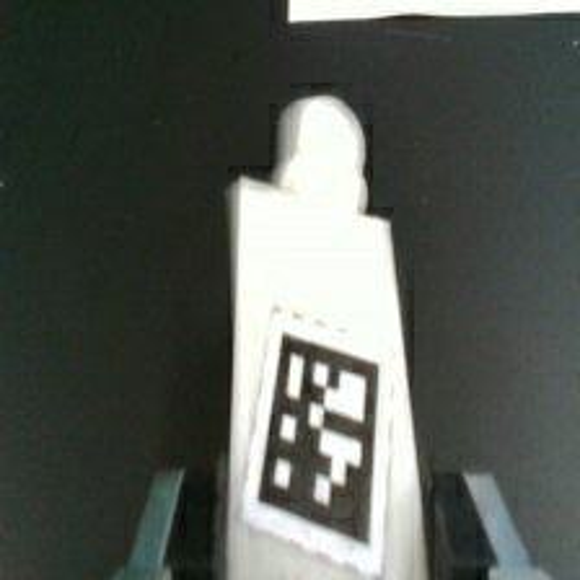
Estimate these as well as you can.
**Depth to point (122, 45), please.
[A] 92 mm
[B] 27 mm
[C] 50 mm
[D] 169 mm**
D

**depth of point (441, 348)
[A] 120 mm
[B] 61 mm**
A

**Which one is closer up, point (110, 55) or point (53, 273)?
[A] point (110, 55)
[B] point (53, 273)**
B

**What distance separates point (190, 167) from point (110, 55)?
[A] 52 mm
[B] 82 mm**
A

